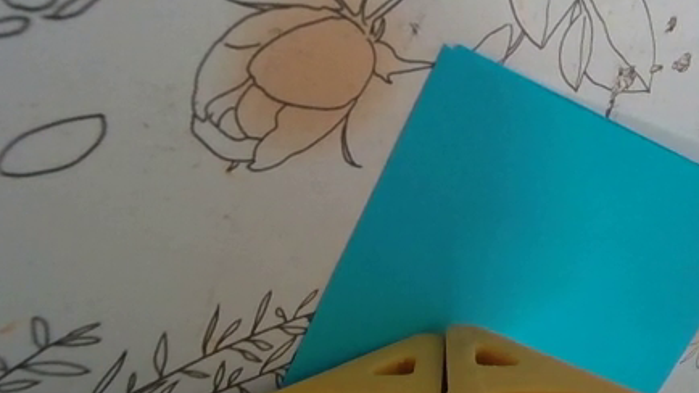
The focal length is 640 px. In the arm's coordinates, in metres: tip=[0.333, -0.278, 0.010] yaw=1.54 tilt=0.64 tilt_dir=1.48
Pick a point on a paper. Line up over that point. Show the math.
Paper: pixel (543, 221)
Going straight down, the gripper lands at: (438, 354)
Offset right in the picture: about 0.018 m
Offset up in the picture: about 0.018 m
Picture right, in the arm's axes = (cos(yaw), sin(yaw)) = (cos(1.54), sin(1.54)) = (0.031, 1.000)
Picture up, in the arm's axes = (-sin(yaw), cos(yaw)) = (-1.000, 0.031)
Move = offset right * picture right + offset up * picture up = 0.018 * (0.031, 1.000) + 0.018 * (-1.000, 0.031) = (-0.017, 0.019) m
Target = tip + move = (0.333, -0.278) + (-0.017, 0.019) = (0.316, -0.259) m
Distance to move = sqrt((-0.017)^2 + 0.019^2) = 0.025 m
Lined up to begin with (within 0.02 m)? 0.025 >= 0.02, so no
